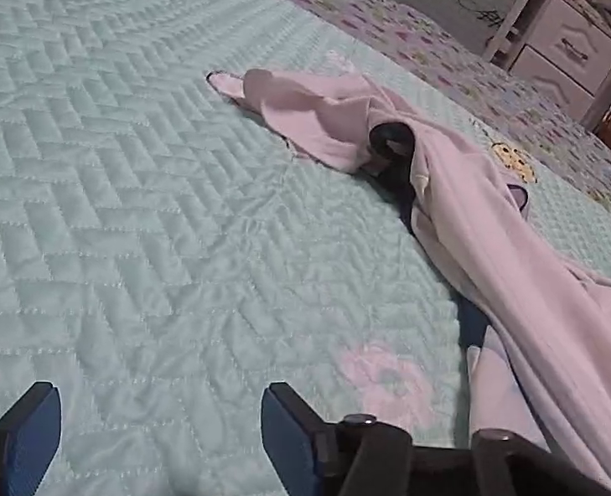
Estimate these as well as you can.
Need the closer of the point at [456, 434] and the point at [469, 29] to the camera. The point at [456, 434], by the look of it.
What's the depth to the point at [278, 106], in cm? Depth: 43.4 cm.
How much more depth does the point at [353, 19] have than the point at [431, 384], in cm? 69.4 cm, approximately.
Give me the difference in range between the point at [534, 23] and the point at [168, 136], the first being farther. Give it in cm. 186.7 cm more distance.
